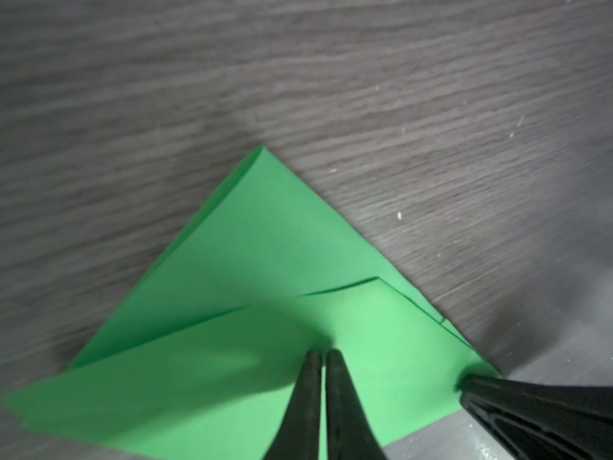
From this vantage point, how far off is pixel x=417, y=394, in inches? 4.8 in
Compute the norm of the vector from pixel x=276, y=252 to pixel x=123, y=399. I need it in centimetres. 5.7 cm
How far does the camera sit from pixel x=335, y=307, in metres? 0.088 m
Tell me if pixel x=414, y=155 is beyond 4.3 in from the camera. No
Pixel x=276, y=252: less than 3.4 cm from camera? No
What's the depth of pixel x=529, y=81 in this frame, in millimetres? 89 mm
